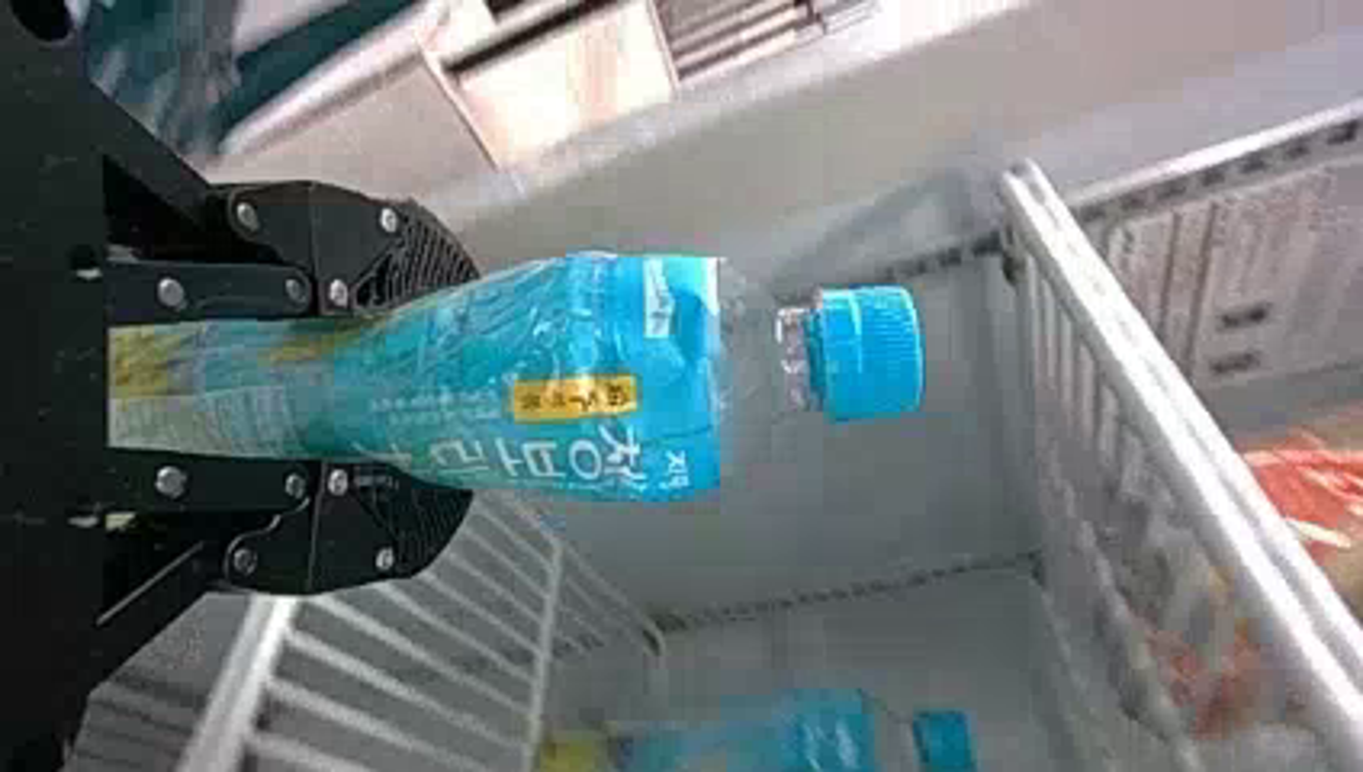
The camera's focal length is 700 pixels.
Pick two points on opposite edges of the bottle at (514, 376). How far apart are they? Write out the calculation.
Physical size ≈ 4.1 cm
Opposite edges: (511, 485), (519, 267)
Size in pixels = √((519 − 511)² + (485 − 267)²) = 218 px
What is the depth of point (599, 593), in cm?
47.8
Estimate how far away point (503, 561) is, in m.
0.383
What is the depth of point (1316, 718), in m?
0.121
